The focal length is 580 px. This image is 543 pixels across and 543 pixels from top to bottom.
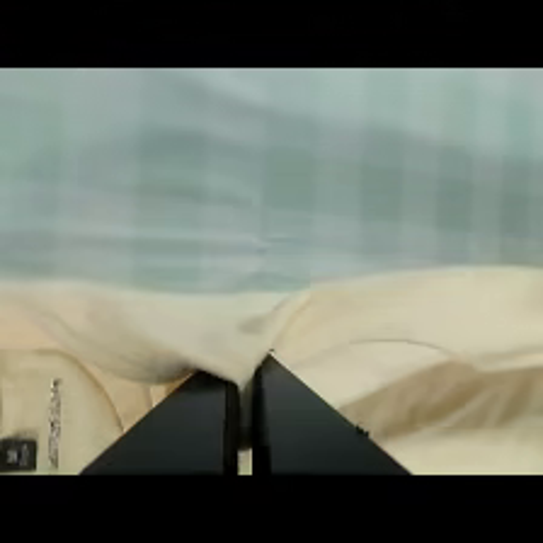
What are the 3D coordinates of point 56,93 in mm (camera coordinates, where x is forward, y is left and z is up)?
(266, 90, 86)

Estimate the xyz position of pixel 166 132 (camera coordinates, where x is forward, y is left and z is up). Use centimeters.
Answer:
(29.7, 4.4, 7.6)

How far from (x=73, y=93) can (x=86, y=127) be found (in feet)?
0.052

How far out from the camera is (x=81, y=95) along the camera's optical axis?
272 mm

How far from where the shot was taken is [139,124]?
0.289 m

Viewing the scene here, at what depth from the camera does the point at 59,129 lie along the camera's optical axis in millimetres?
268

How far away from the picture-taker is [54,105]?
26.6cm

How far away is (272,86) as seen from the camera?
331mm

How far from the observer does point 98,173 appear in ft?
0.919

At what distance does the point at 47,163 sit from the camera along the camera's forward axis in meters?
0.266

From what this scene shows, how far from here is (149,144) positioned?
0.293 metres

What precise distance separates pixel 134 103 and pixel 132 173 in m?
0.034

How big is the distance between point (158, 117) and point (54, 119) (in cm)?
5.2

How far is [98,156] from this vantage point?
279 millimetres

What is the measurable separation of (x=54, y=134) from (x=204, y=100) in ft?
0.270

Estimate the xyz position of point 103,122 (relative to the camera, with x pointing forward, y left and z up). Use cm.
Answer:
(27.9, 7.2, 7.6)
